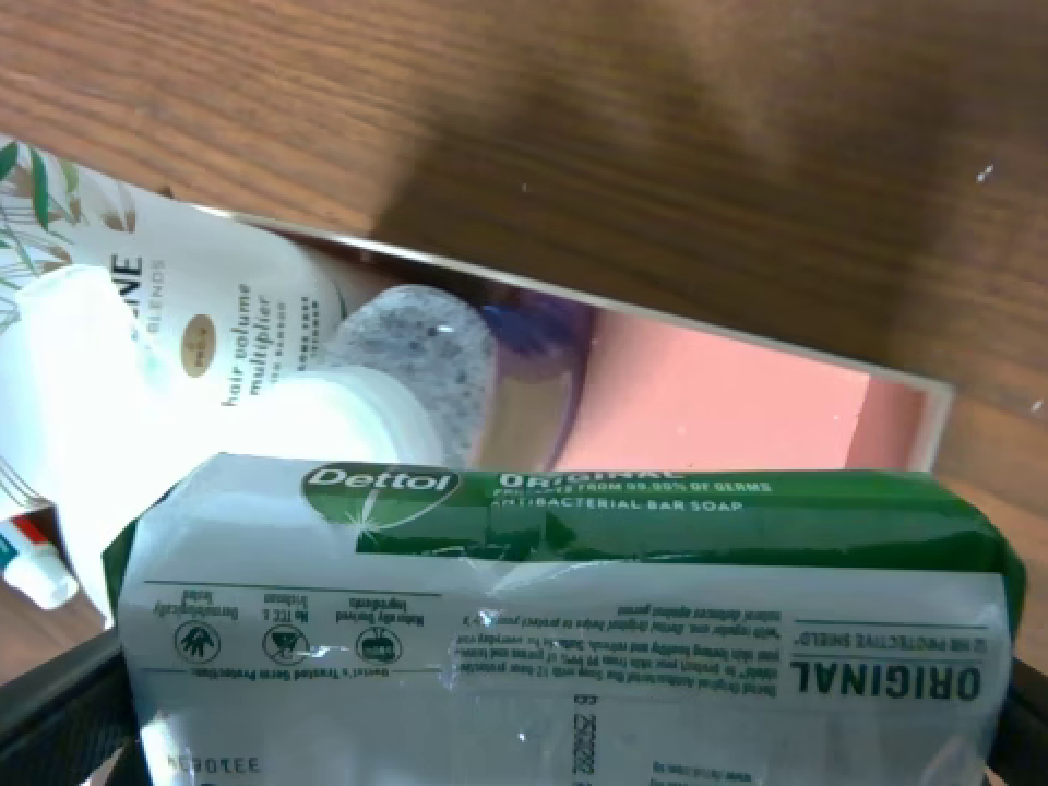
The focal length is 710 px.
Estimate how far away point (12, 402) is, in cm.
11.4
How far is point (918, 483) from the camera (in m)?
0.072
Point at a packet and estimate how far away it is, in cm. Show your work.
Position in the image: (402, 623)
Opposite edges: (118, 621), (1016, 621)
Size in pixels = 1016 - 118 = 898 px
Actual size ≈ 8.5 cm
Distance from the camera = focal length × actual size / size in pixels = 710 × 8.5 / 898 = 6.7 cm
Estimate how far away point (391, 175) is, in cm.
26.7
